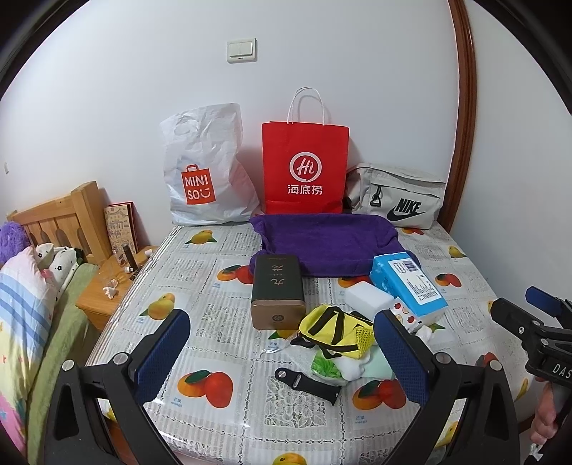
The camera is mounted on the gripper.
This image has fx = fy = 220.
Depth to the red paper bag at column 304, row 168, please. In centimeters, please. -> Close to 55.8 cm.
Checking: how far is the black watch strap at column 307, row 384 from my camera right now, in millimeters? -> Roughly 258 mm.
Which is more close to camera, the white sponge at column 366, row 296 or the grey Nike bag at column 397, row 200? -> The white sponge is nearer the lens.
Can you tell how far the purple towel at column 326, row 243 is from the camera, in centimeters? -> About 53.5 cm from the camera.
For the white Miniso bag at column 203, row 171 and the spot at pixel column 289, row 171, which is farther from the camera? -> I'd go with the spot at pixel column 289, row 171.
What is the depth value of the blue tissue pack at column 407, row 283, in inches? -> Looks like 13.4 in.
